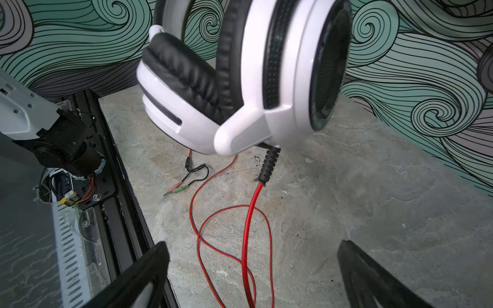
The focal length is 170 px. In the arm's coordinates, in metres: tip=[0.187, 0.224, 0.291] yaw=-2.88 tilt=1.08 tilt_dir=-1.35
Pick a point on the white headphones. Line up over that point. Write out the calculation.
White headphones: at (266, 98)
Going straight down, the gripper lands at: (242, 273)
Error right in the image ≈ 0.005 m
Error up in the image ≈ 0.059 m
Image right, in the arm's axes = (cos(yaw), sin(yaw)) = (cos(-2.88), sin(-2.88)) = (-0.966, -0.259)
Image up, in the arm's axes = (-sin(yaw), cos(yaw)) = (0.259, -0.966)
Move = error right × image right + error up × image up = 0.005 × (-0.966, -0.259) + 0.059 × (0.259, -0.966) = (0.010, -0.058) m
Goal = tip + move = (0.187, 0.224) + (0.010, -0.058) = (0.197, 0.166) m
Length of the move = √(0.010² + (-0.058)²) = 0.059 m
Lined up already (within 0.02 m)? 0.059 ≥ 0.02, so no
